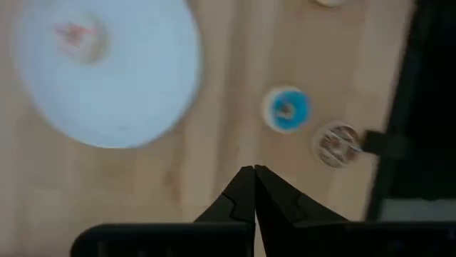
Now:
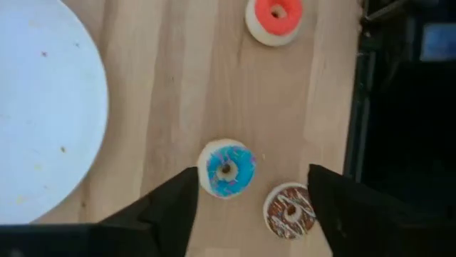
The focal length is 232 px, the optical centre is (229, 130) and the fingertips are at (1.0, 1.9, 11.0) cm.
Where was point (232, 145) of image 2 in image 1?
[291, 90]
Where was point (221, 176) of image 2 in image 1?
[281, 115]
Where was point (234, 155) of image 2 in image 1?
[293, 98]
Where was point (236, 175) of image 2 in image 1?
[293, 115]
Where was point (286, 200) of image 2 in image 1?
[334, 136]
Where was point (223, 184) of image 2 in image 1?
[283, 120]
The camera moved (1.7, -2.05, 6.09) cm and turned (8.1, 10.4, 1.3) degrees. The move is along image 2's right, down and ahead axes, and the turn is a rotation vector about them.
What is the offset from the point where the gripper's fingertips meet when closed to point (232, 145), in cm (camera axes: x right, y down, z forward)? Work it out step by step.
Match in image 1: (291, 90)
Lens distortion: small
Without the rotation = (291, 90) rotated by (-8.1, -10.4, -1.3) degrees = (246, 123)
Shift in y = 123 - 145 = -22 px
Pixels from centre = 123 - 130 = -7 px
Depth = (focal length * move down - pixels from centre * move ahead) / shift = (232 * (-2.05) - (-7) * 6.09) / (-22) = (-475.6 - (-42.63)) / (-22) = -432.97 / (-22) = 19.7 cm
Right of the camera = (x - centre x) * depth / focal length = (232 - 229) * 19.7 / 232 = 0.3 cm
Down from the camera = (y - centre y) * depth / focal length = (145 - 130) * 19.7 / 232 = 1.3 cm
From the fingertips = (right, down, depth) - fingertips = (0.3, 1.3, 19.7) - (1.0, 1.9, 11.0) = (-0.7, -0.6, 8.7) cm
Between the fingers? no
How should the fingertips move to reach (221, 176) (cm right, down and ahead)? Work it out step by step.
Match in image 1: (281, 115)
Lens distortion: small
Without the rotation = (281, 115) rotated by (-8.1, -10.4, -1.3) degrees = (238, 147)
Shift in y = 147 - 176 = -29 px
Pixels from centre = 147 - 130 = 17 px
Depth = (focal length * move down - pixels from centre * move ahead) / shift = (232 * (-2.05) - 17 * 6.09) / (-29) = (-475.6 - 103.53) / (-29) = -579.13 / (-29) = 20.0 cm
Right of the camera = (x - centre x) * depth / focal length = (221 - 229) * 20.0 / 232 = -0.7 cm
Down from the camera = (y - centre y) * depth / focal length = (176 - 130) * 20.0 / 232 = 4.0 cm
From the fingertips = (right, down, depth) - fingertips = (-0.7, 4.0, 20.0) - (1.0, 1.9, 11.0) = (-1.7, 2.1, 9.0) cm
Between the fingers? no
